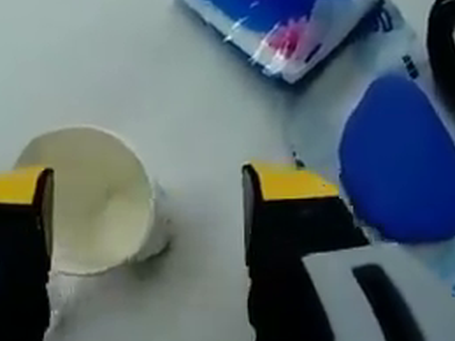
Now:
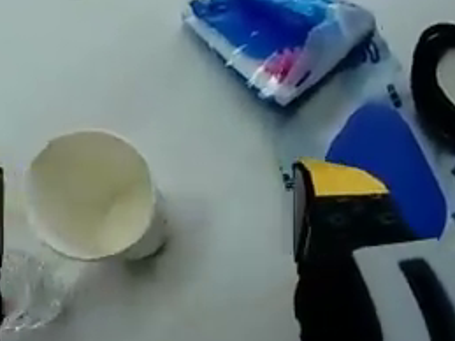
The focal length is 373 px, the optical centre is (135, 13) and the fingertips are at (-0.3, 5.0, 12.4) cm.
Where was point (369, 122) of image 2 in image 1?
[385, 96]
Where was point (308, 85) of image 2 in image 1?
[318, 59]
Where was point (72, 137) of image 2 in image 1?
[58, 135]
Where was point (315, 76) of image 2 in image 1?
[325, 49]
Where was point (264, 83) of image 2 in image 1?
[269, 59]
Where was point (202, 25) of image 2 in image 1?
out of view
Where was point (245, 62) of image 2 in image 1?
[245, 36]
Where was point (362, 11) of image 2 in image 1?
out of view
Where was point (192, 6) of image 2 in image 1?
out of view
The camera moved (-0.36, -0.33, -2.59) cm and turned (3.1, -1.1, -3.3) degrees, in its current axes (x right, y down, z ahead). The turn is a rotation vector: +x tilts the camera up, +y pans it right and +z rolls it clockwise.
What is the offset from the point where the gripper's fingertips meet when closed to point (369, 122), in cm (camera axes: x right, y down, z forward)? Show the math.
Same point in image 1: (385, 96)
Lens distortion: too large to triangulate
Depth ≈ 20.4 cm
Right of the camera ≈ 15.5 cm
Down from the camera ≈ 7.2 cm
From the fingertips = (right, down, depth) − fingertips = (15.5, 7.2, 20.4) − (-0.3, 5.0, 12.4) = (15.8, 2.2, 8.0) cm
If I closed now, would that point be between the fingertips? no
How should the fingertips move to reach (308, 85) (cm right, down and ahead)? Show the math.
Same point in image 1: (318, 59)
Lens distortion: large, but it has little effect on this depth
Without the rotation = (318, 59) rotated by (-3.1, 1.1, 3.3) degrees = (325, 91)
Parallax in x = 325 − 308 = 17 px
Pixels from centre = 325 − 135 = 190 px
Depth = (focal length × move right − pixels from centre × move ahead) ÷ parallax = (373 × (-0.36) − 190 × (-2.59)) ÷ 17 = (-134.28 − (-492.1)) ÷ 17 = 357.82 ÷ 17 = 21.0 cm
Right of the camera ≈ 10.6 cm
Down from the camera ≈ 4.5 cm
From the fingertips = (right, down, depth) − fingertips = (10.6, 4.5, 21.0) − (-0.3, 5.0, 12.4) = (10.9, -0.5, 8.6) cm
If I closed now, would that point be between the fingertips? no
